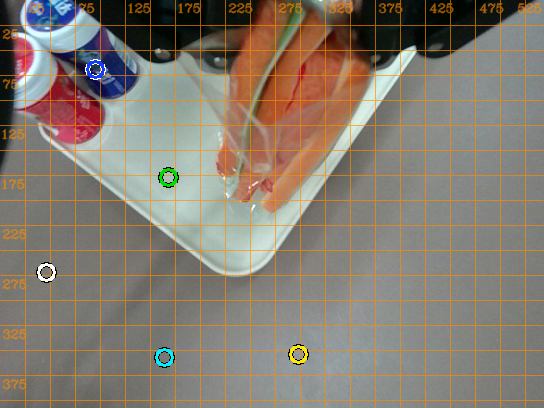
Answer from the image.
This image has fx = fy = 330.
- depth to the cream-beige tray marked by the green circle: 286 millimeters.
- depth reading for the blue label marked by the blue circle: 277 millimeters.
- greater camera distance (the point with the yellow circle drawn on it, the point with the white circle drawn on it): The point with the white circle drawn on it.
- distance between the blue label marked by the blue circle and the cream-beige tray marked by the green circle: 110 millimeters.
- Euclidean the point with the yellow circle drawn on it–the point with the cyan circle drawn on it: 101 millimeters.
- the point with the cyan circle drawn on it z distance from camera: 246 millimeters.
